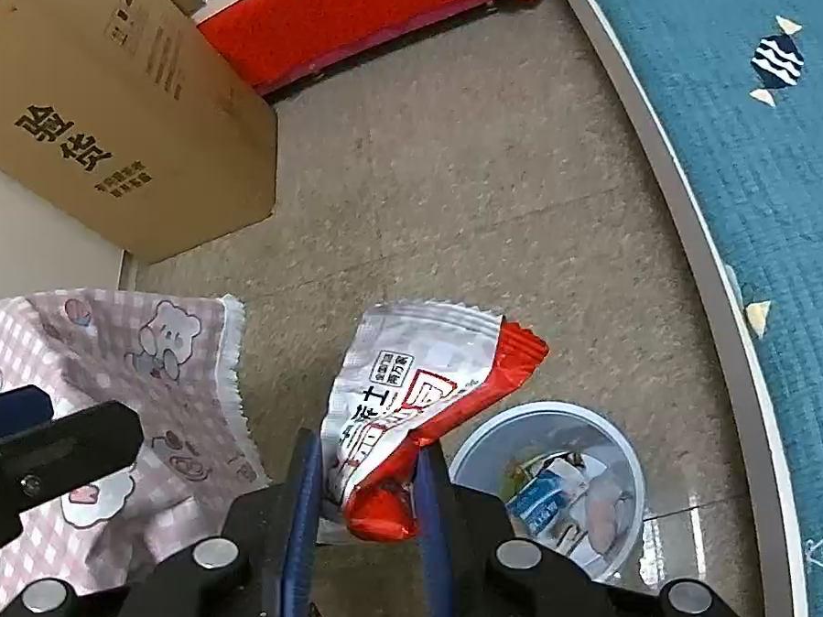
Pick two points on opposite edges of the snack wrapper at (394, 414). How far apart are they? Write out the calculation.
True span ~ 5.3 cm
Edge pixels: (330, 498), (476, 308)
Apparent span = sqrt((476 - 330)**2 + (498 - 308)**2) = 240 px
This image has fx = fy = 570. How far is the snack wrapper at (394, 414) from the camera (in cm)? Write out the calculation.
Depth = focal length * true span / apparent span = 570 * 5.3 / 240 = 12.6 cm
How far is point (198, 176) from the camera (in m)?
1.196
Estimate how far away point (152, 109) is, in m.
1.013
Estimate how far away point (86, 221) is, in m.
1.272
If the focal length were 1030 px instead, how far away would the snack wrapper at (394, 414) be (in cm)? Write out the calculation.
Depth = focal length * true span / apparent span = 1030 * 5.3 / 240 = 22.7 cm
